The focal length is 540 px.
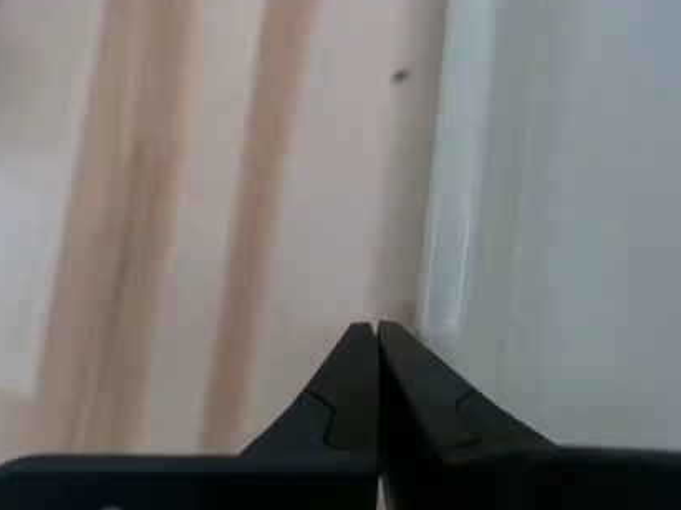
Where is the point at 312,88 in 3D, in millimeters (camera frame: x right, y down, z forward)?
(-7, -38, 123)

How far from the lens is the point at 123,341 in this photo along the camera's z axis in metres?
0.118

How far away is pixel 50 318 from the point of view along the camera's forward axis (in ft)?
0.389

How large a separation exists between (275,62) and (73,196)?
0.185ft

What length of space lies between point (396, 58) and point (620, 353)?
0.080 meters

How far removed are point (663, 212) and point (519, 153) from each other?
0.032 meters

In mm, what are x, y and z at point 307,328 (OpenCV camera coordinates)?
(-7, 16, 117)

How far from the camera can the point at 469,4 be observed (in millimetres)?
124

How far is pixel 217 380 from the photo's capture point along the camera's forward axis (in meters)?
0.116

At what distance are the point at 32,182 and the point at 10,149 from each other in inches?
0.40

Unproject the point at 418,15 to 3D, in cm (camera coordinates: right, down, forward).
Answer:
(1.8, -5.5, 12.4)

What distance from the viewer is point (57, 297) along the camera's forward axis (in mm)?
119

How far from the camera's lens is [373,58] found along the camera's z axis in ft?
0.405

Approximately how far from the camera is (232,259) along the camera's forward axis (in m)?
0.119

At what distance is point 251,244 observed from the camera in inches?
4.70

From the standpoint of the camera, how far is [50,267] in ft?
0.393

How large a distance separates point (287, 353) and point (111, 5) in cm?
9.3
